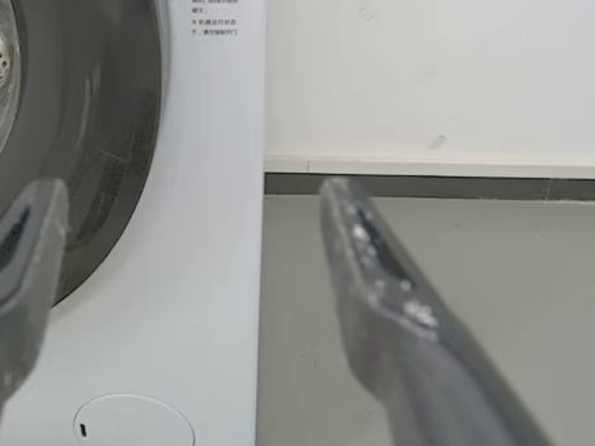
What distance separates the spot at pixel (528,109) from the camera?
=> roughly 1.10 m
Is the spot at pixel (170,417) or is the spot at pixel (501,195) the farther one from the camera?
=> the spot at pixel (501,195)
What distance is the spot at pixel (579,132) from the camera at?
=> roughly 1.12 m
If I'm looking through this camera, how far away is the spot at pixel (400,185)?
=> roughly 1.17 m
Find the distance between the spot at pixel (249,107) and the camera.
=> roughly 0.43 m
